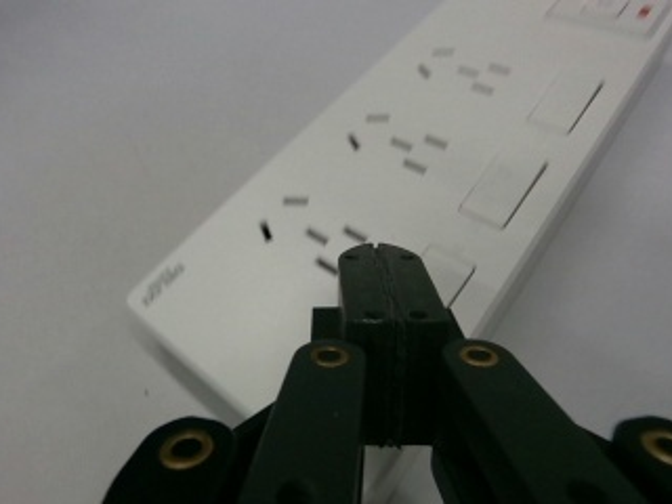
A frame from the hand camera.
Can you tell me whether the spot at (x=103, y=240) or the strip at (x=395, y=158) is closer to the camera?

The strip at (x=395, y=158).

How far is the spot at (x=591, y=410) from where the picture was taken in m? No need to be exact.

0.12 m.

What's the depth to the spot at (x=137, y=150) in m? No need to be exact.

0.20 m.

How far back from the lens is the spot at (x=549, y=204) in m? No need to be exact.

0.13 m.

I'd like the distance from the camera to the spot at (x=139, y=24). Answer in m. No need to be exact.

0.27 m.

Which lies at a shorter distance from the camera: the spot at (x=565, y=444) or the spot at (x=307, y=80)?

The spot at (x=565, y=444).

